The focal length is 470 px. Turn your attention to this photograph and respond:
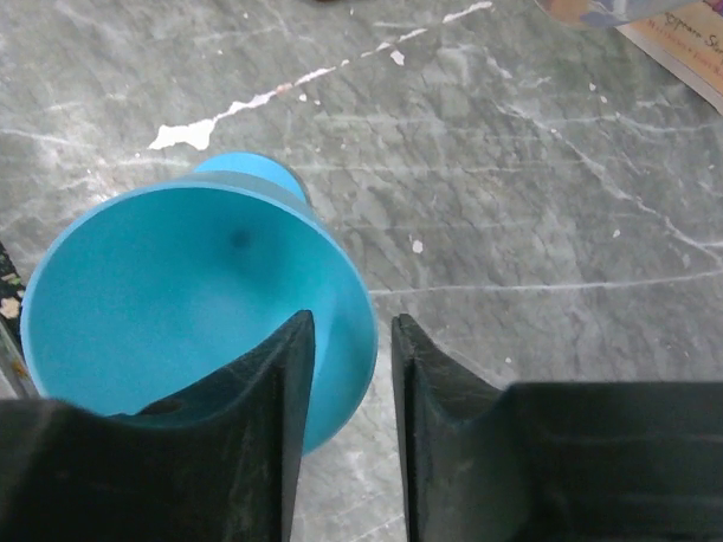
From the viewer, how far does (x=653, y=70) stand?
10.99 inches

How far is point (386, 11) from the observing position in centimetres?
26.3

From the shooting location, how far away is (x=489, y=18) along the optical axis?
26.8 centimetres

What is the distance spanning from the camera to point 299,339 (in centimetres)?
12.0

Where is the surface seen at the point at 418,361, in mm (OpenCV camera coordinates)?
(12, 19, 100)

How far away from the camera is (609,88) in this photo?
0.916 feet

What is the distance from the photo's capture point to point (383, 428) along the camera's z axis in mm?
307

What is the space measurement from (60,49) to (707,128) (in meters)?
0.388

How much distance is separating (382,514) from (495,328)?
0.148 metres

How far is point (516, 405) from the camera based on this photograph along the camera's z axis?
41mm

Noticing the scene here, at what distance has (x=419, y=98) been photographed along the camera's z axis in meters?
0.273

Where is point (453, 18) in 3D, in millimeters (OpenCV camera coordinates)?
(54, -147, 266)

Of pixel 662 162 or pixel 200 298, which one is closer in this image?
pixel 200 298

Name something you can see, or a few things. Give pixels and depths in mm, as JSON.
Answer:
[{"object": "bowl", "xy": [184, 303], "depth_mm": 175}, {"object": "printed card", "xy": [692, 55], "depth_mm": 271}]

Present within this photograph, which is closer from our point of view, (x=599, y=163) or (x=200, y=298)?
(x=200, y=298)

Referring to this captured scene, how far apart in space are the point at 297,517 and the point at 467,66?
308 millimetres

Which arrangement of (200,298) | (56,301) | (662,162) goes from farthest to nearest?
(662,162)
(200,298)
(56,301)

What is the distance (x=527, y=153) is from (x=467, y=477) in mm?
262
